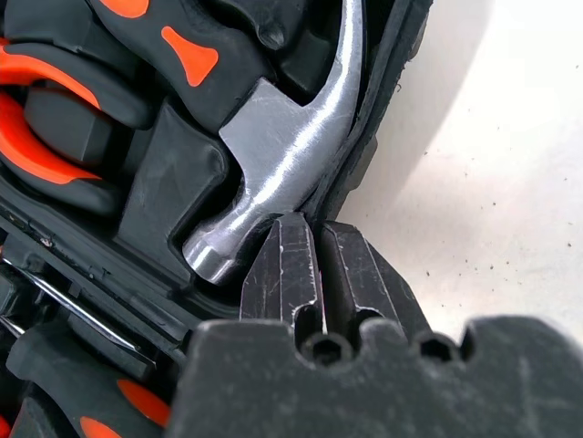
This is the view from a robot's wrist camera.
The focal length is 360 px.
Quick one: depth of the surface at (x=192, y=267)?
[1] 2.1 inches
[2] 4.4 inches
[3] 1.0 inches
[2] 4.4 inches
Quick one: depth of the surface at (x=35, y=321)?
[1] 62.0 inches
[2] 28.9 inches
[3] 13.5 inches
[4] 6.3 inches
[4] 6.3 inches
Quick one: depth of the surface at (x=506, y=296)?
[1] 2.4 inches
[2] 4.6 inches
[2] 4.6 inches
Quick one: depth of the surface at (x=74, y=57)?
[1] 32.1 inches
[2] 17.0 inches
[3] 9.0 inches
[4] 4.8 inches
[4] 4.8 inches
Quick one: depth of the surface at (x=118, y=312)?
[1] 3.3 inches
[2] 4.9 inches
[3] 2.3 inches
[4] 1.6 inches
[2] 4.9 inches
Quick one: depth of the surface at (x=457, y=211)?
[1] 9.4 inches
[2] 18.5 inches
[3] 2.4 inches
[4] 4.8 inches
[4] 4.8 inches
